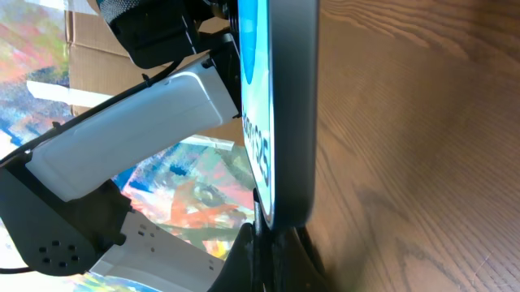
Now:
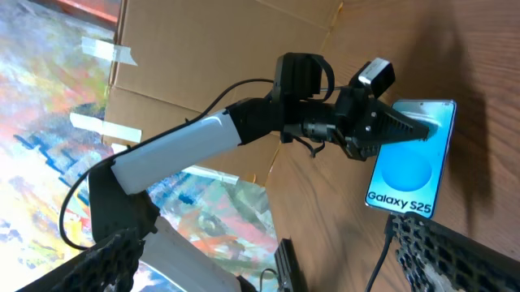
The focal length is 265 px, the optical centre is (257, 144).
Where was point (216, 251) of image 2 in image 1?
[216, 221]
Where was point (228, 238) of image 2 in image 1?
[228, 208]
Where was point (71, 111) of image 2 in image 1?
[27, 79]
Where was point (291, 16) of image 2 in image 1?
out of view
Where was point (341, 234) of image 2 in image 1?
[365, 206]
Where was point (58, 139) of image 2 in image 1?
[20, 114]
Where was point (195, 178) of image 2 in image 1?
[186, 147]
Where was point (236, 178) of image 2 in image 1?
[232, 143]
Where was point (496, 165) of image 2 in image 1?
out of view
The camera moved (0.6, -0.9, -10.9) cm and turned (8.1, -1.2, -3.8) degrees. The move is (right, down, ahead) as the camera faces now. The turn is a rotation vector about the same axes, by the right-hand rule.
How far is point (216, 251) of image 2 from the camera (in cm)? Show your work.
In image 1: (216, 221)
Lens distortion: small
Without the rotation = (216, 221) rotated by (-8.1, 1.2, 3.8) degrees = (213, 260)
Parallax in y = 260 − 251 = 9 px, too small to triangulate
Depth by eye ≈ 118.2 cm
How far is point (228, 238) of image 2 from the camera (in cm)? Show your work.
In image 1: (228, 208)
Lens distortion: small
Without the rotation = (228, 208) rotated by (-8.1, 1.2, 3.8) degrees = (227, 247)
Parallax in y = 247 − 238 = 9 px, too small to triangulate
Depth by eye ≈ 115.9 cm
